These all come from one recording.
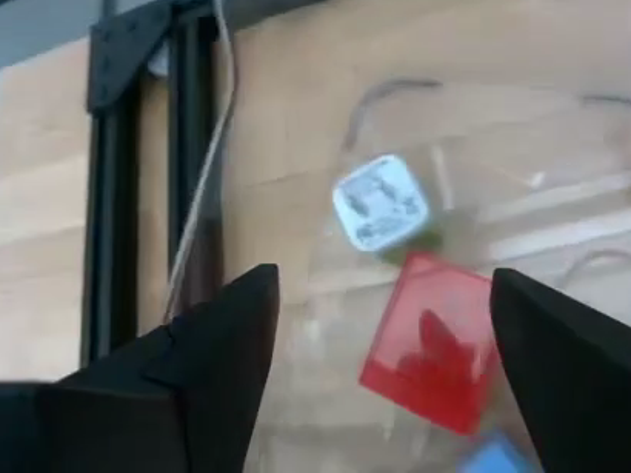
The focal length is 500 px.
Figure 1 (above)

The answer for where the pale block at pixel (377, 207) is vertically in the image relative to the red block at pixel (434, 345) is up.
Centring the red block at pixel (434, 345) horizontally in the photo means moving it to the left.
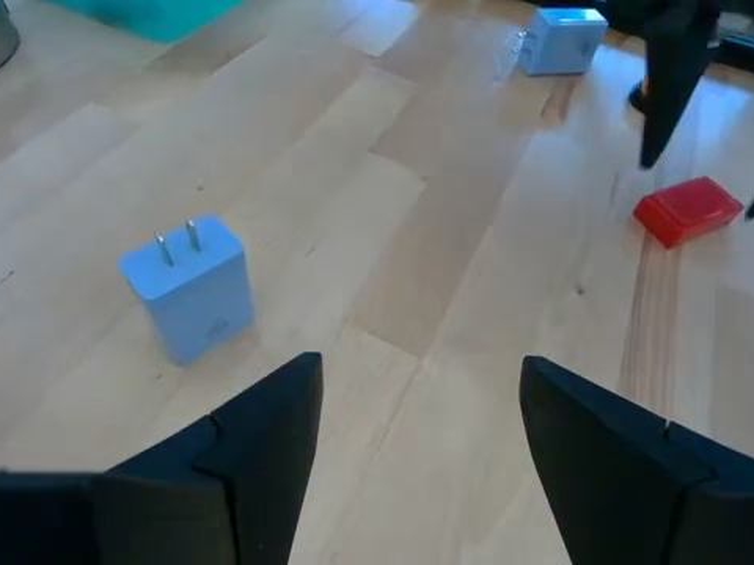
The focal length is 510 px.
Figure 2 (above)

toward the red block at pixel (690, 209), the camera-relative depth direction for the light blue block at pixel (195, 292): farther
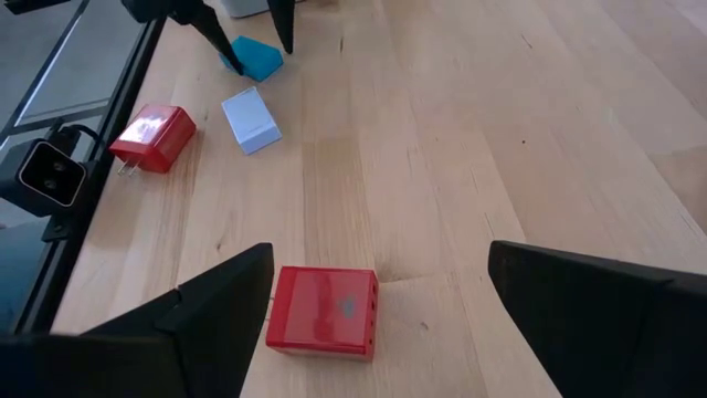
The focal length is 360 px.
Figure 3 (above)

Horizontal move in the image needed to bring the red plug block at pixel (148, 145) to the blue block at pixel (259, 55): right.
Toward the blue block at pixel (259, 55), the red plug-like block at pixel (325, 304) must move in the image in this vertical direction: up.
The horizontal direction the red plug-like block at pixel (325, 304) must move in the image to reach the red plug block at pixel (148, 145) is left.
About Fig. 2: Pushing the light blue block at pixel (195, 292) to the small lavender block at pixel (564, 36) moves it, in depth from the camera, farther
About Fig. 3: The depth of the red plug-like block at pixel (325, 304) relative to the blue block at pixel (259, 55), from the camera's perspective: closer.
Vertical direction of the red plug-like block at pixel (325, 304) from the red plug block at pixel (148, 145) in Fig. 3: down
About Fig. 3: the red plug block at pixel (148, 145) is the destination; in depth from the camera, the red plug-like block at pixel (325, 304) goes farther
